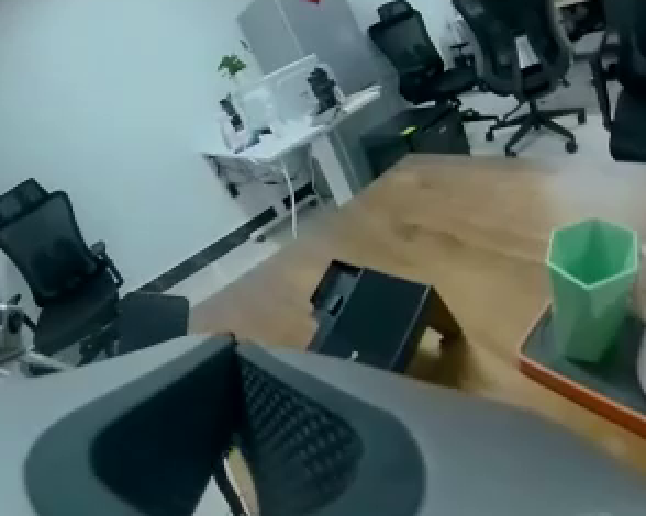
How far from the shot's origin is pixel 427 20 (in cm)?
230.6

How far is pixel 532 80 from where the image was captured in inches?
55.27

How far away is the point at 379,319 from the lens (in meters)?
0.265

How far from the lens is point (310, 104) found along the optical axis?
1.250 m

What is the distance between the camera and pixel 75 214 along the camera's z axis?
1617 mm

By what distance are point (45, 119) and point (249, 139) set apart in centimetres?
126.1

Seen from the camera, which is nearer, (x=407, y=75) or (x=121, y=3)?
(x=121, y=3)

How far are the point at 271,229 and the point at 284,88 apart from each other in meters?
1.179

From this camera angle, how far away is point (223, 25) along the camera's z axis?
5.493 feet

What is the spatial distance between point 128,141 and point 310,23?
4.191ft

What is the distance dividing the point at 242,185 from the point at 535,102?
72.59 inches

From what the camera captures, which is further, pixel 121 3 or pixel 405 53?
pixel 405 53

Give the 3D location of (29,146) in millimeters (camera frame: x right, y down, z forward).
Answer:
(-1667, -572, 1341)

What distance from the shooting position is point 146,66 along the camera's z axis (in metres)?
1.537

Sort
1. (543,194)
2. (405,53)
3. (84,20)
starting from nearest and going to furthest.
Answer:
(543,194) → (84,20) → (405,53)

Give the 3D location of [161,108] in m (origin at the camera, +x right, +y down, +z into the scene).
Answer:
(-0.951, -0.880, 1.674)

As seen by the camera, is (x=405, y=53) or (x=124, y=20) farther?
(x=405, y=53)

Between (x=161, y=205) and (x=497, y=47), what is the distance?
6.858 ft

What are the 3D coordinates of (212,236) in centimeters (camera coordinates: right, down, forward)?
(-72.4, -12.9, 211.0)

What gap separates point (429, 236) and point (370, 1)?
7.715 ft

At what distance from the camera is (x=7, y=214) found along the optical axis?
4.014 ft

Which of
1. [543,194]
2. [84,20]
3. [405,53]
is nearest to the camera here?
[543,194]

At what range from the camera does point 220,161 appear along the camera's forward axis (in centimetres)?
197.3
